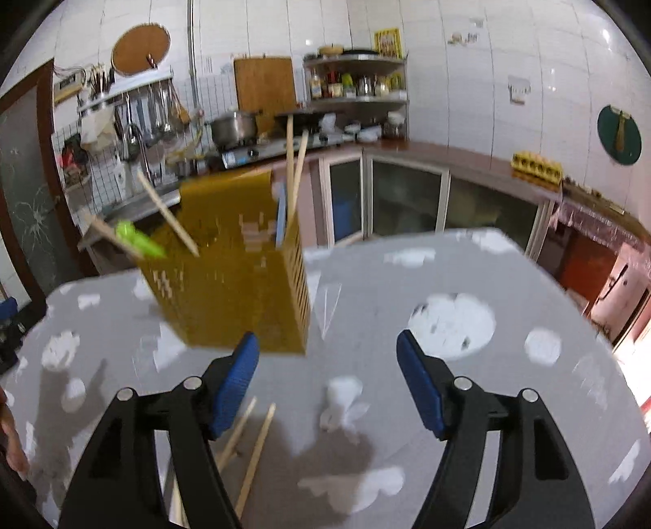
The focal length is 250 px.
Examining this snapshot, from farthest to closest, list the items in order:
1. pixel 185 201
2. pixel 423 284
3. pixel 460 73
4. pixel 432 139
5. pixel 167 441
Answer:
pixel 432 139 → pixel 460 73 → pixel 423 284 → pixel 185 201 → pixel 167 441

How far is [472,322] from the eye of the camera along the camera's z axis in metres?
0.254

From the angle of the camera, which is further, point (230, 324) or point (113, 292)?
point (113, 292)

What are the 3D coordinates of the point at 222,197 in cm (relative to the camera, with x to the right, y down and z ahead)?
(-10.4, -7.0, 23.0)

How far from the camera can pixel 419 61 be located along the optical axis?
4.054 feet

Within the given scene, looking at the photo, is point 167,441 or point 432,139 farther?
point 432,139

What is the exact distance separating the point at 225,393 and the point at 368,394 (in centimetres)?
16.5

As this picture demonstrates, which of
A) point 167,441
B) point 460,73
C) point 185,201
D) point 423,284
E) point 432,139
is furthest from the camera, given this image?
point 432,139

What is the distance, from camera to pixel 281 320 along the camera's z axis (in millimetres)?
218

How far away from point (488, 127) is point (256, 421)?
1.774 meters

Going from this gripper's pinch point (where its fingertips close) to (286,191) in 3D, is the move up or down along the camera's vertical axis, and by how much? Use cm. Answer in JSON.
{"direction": "up", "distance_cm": 10.9}

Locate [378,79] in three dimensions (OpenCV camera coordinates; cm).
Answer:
(37.6, -136.0, 141.0)

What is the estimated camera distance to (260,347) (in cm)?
24.4

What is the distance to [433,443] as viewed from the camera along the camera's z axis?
0.155 meters

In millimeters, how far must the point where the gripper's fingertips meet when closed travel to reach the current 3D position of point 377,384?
118

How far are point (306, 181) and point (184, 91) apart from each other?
0.960 m

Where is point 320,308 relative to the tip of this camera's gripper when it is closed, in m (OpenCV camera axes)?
(-0.008, 0.013, 0.168)

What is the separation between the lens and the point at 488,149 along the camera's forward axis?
48.37 inches

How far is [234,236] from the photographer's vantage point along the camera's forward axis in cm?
25.5

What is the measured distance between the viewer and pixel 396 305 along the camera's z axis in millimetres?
289

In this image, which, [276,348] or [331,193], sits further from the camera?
[331,193]

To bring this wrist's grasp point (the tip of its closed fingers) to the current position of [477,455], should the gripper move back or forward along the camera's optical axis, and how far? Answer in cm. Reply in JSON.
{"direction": "back", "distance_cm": 8.7}

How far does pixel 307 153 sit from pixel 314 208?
1.089 feet

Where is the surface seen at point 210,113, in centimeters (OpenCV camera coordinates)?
(-70.4, -93.7, 120.2)

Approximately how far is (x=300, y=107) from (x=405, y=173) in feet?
3.050

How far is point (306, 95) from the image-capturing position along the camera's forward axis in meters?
1.536

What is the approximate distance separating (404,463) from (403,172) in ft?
4.395
